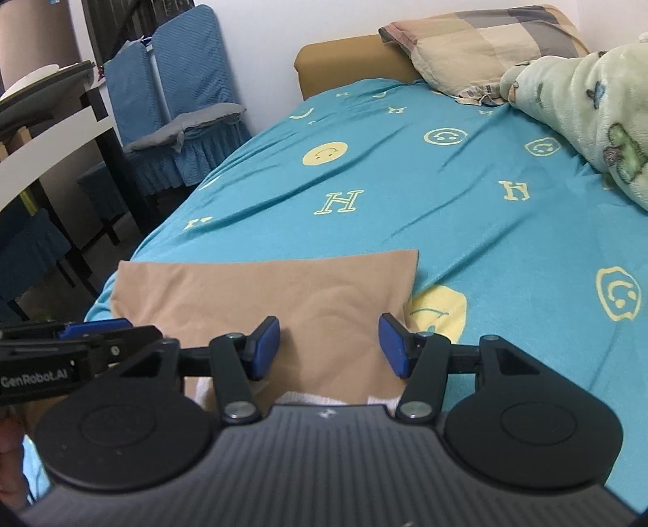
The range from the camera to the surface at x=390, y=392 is one hundred twenty-three millimetres.
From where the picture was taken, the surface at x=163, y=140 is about eight hundred fifteen millimetres away.
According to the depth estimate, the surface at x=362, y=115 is five hundred sixty-two millimetres from the camera.
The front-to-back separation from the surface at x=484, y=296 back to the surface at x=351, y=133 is three hundred seven millimetres.
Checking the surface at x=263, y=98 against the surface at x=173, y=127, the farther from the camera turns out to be the surface at x=263, y=98.
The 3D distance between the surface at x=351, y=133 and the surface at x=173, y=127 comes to seven hundred fifty-one millimetres.
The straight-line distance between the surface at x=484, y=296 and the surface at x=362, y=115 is four hundred eighty-five millimetres.
